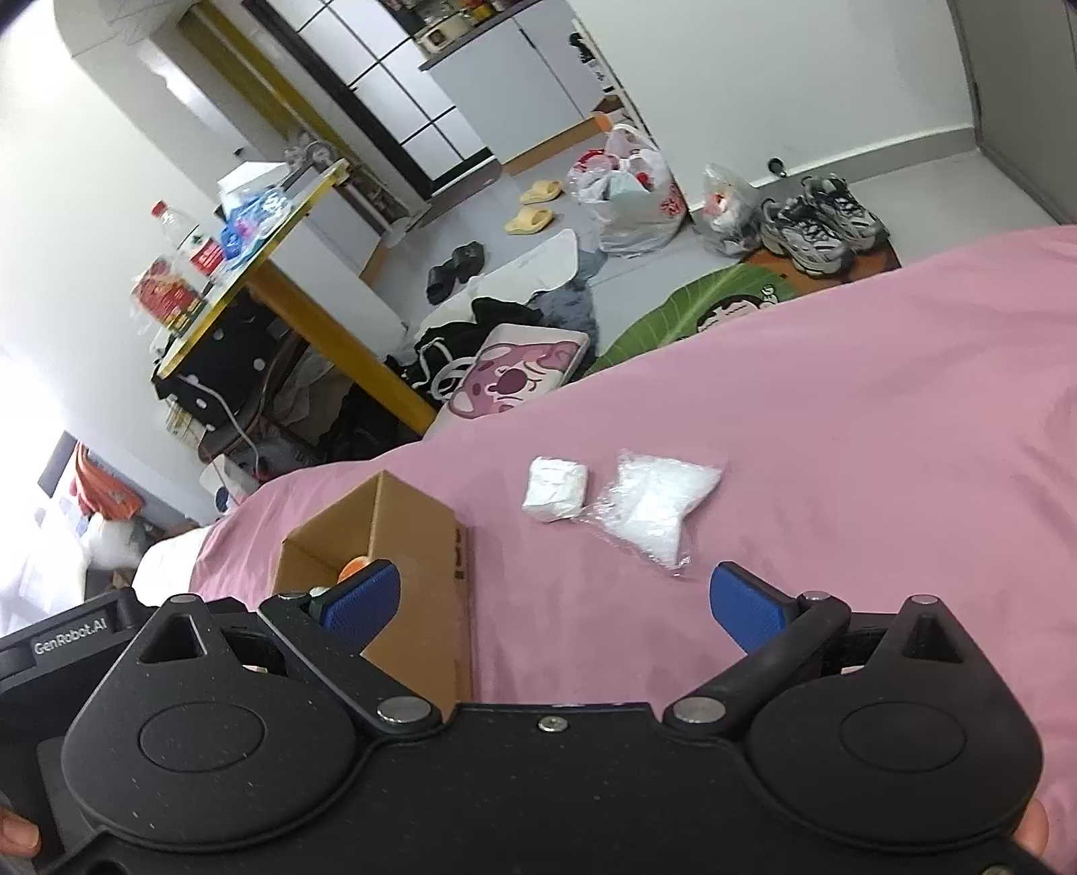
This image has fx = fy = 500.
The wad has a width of four centimetres.
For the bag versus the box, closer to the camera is the bag.
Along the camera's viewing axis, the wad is thirty-five centimetres out.
